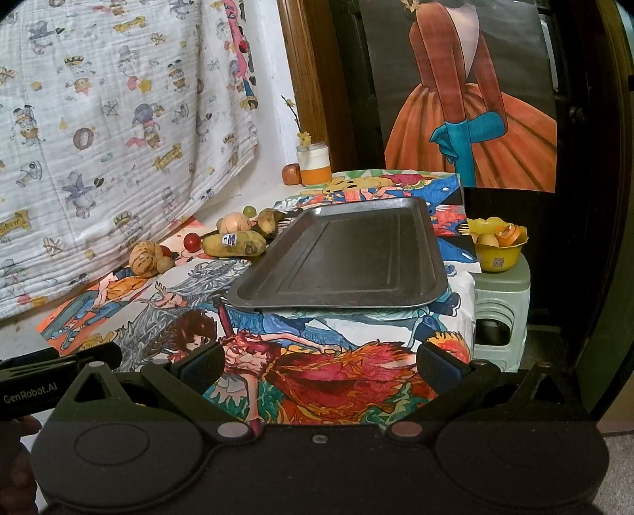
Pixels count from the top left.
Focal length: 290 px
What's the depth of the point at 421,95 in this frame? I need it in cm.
It's 78.4 centimetres away.

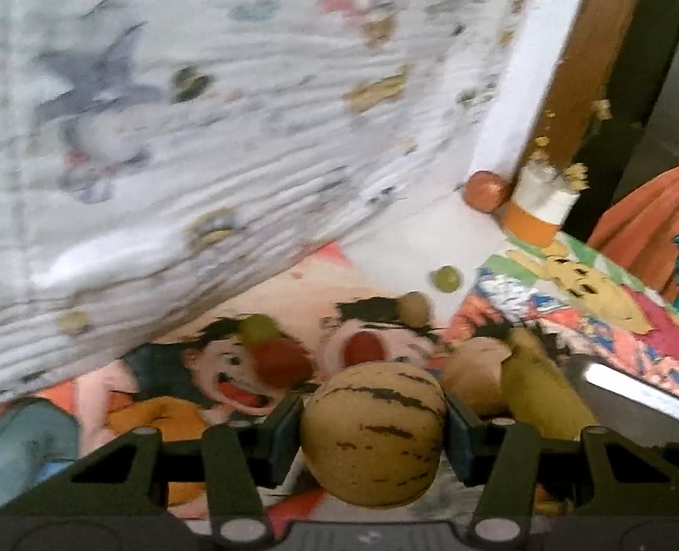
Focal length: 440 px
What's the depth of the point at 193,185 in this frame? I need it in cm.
It's 18.5 centimetres away.

